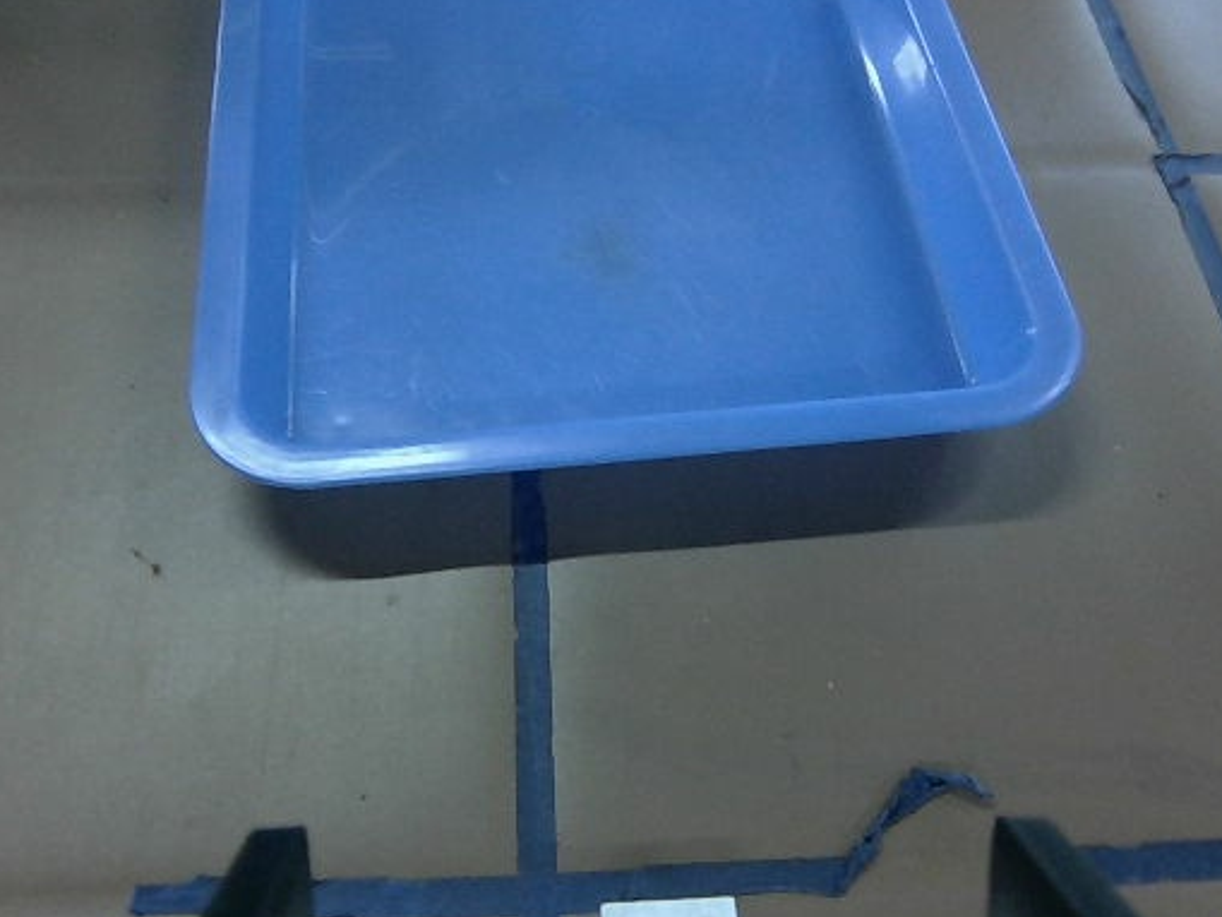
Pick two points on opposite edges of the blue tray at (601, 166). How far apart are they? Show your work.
True size: about 26.6 cm
Opposite edges: (210, 180), (1019, 180)
Size in the image = 1019 - 210 = 809 px
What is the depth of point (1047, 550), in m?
0.327
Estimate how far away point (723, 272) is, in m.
0.381
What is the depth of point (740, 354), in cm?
36.4
